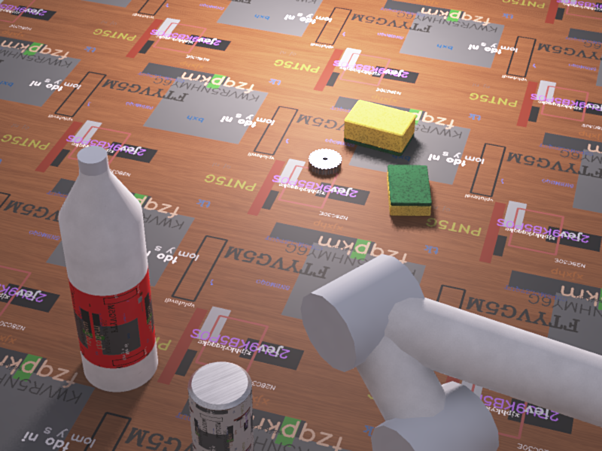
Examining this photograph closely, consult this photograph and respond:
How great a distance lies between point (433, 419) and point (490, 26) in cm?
106.4

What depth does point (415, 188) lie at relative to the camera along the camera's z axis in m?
1.574

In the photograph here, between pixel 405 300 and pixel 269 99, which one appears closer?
pixel 405 300

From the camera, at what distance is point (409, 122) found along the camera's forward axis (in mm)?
1668

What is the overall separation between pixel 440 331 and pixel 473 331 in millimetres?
31

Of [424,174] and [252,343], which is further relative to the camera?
[424,174]

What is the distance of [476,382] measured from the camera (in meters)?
1.061

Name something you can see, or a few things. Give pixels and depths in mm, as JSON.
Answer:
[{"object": "sponge", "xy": [408, 190], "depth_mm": 1570}]

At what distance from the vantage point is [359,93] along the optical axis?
1.796 metres

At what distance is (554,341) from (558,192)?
583 millimetres

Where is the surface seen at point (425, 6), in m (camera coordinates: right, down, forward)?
(0.221, -0.388, 2.009)

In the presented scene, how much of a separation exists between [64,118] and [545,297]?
0.778 metres

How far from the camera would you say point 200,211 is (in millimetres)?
1569

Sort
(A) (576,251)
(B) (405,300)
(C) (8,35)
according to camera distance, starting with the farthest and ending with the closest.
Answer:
(C) (8,35), (A) (576,251), (B) (405,300)

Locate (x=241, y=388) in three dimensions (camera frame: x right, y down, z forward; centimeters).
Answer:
(-6.1, 16.8, 116.2)

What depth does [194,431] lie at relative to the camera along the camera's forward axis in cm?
118.9

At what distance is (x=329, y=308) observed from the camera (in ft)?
3.444

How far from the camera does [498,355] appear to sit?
1043 millimetres
